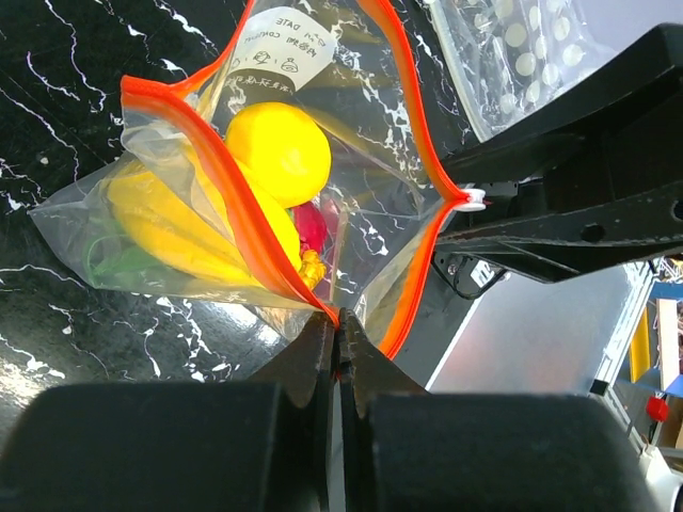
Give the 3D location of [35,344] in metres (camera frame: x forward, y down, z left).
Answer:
(0.300, 0.061, 0.224)

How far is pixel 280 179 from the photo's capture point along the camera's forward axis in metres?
0.255

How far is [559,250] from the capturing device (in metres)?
0.210

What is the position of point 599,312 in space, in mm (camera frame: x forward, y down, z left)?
(778, 98, -484)

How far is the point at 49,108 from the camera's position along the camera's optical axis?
298 millimetres

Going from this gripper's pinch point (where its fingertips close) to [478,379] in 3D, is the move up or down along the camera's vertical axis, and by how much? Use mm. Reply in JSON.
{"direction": "down", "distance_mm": 149}

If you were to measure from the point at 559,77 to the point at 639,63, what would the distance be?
51.6 cm

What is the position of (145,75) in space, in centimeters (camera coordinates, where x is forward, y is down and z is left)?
(33.3, -14.9, 15.9)

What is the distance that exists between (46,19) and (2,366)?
0.249 meters

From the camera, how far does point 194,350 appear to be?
365mm

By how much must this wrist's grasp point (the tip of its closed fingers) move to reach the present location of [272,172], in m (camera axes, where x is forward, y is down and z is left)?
(0.103, -0.072, 0.041)

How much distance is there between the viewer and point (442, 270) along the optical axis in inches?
20.67

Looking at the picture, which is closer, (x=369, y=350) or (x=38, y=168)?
(x=369, y=350)

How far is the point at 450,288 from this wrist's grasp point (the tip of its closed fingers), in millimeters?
416

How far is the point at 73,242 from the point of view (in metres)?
0.304

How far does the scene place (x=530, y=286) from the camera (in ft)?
2.119

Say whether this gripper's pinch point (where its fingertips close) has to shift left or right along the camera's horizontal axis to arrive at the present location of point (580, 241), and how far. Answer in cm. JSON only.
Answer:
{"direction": "right", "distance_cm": 10.4}

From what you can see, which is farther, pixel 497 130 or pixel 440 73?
pixel 497 130

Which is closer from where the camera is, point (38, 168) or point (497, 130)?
point (38, 168)

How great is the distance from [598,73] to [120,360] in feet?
1.202

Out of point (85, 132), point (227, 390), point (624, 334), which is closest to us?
point (227, 390)

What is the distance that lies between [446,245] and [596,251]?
0.071 m

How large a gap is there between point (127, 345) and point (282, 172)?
0.201 m

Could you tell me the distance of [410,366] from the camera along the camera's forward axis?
508mm

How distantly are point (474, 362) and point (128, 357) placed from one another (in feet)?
1.430

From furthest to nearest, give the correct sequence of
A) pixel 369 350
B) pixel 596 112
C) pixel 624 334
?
pixel 624 334, pixel 596 112, pixel 369 350

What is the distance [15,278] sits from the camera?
0.292 m
